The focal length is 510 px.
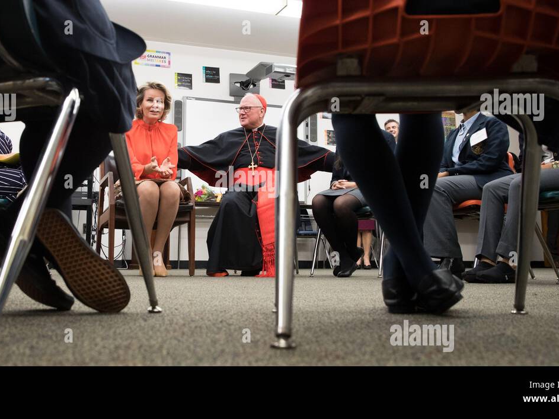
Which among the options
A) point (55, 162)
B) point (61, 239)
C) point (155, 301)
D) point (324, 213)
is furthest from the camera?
point (324, 213)

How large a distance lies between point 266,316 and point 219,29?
5.20 metres

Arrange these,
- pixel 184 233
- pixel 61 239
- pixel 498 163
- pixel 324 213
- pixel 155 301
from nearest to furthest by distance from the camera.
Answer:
1. pixel 61 239
2. pixel 155 301
3. pixel 498 163
4. pixel 324 213
5. pixel 184 233

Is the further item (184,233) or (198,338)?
(184,233)

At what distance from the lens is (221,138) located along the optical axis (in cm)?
335

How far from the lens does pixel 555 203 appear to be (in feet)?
7.72

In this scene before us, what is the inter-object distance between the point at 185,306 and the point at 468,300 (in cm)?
70

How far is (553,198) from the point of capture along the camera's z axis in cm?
228

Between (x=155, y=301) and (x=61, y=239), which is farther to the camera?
(x=155, y=301)

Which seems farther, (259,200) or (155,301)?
(259,200)

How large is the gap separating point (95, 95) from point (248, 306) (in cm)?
56

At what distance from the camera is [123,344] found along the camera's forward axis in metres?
0.54

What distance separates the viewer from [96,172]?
5181 millimetres

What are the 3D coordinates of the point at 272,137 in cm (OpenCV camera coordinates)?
(-5, -50, 350)

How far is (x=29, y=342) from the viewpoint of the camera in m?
0.55

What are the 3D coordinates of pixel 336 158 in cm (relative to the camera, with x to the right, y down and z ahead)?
(38, -34, 340)

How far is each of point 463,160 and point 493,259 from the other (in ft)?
2.08

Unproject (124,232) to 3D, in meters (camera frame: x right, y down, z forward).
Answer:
(-1.54, 0.23, 4.93)

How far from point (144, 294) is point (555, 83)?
45.0 inches

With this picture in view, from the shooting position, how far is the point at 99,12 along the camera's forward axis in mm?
744

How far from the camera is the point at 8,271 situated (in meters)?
0.52

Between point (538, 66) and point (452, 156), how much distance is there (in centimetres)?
241

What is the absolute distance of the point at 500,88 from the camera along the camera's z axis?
634mm
